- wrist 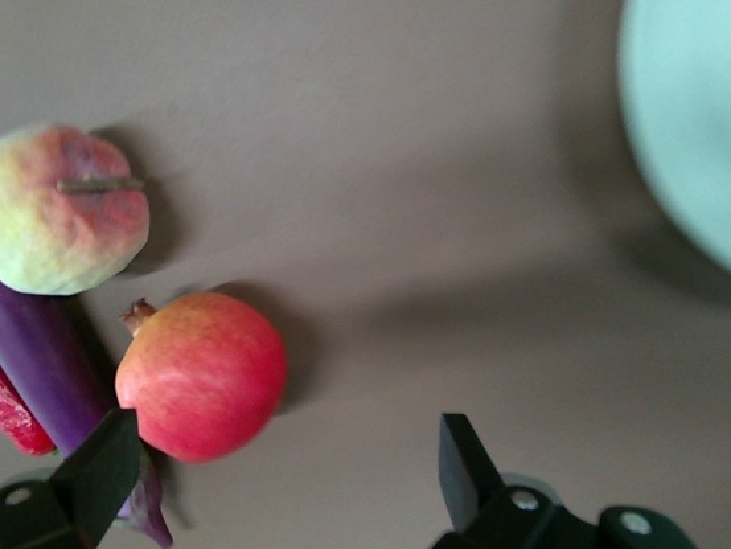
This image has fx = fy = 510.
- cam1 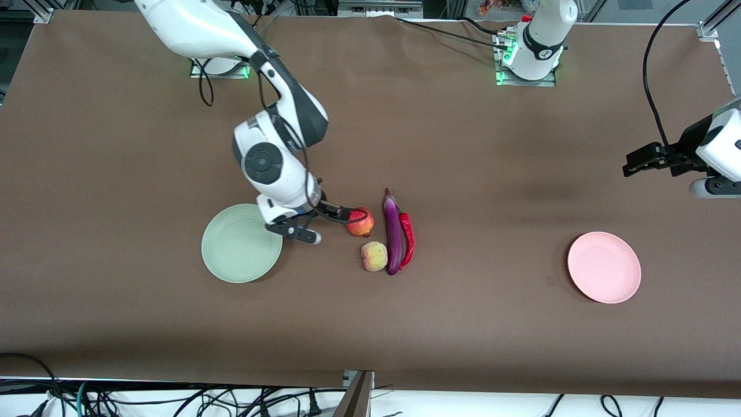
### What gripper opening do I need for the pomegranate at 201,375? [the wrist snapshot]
I'd put it at 0.076 metres.

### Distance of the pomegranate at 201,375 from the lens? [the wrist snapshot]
0.214 metres.

